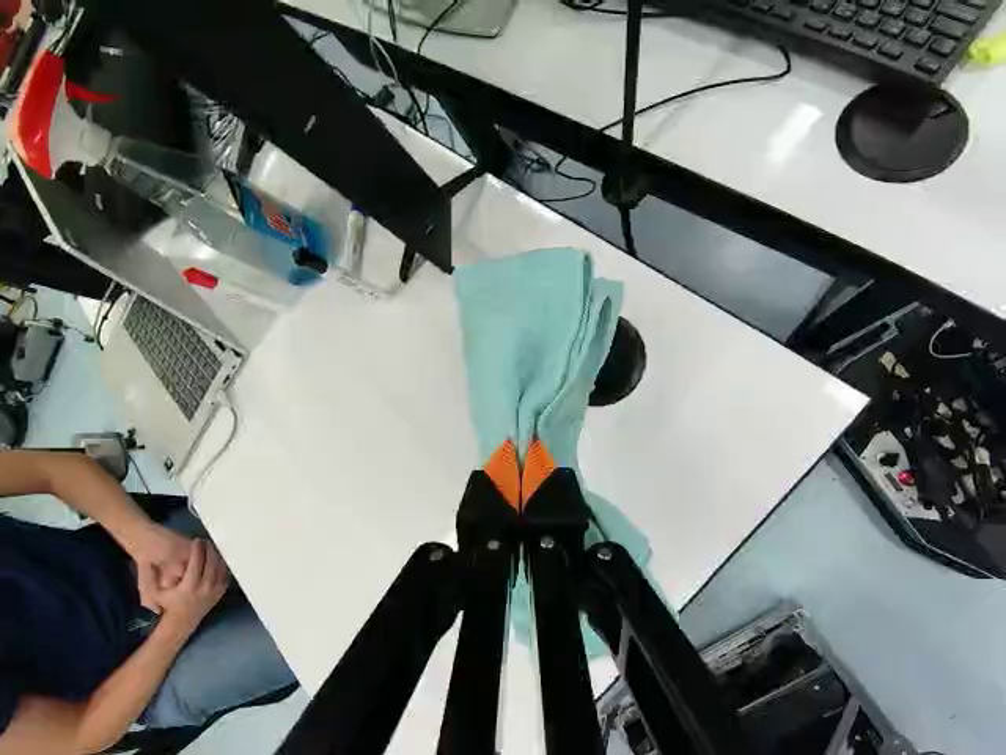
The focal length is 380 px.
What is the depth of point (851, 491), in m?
0.898
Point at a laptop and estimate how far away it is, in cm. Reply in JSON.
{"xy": [170, 348], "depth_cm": 57.4}
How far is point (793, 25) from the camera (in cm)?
29.5
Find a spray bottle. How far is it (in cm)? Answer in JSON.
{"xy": [211, 214], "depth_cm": 38.3}
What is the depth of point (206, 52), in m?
0.166
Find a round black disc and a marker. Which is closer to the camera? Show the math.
Round black disc: at (623, 365), depth ≈ 34.5 cm
Marker: at (352, 247), depth ≈ 46.6 cm
Compare the depths: 34.5 < 46.6
Answer: round black disc
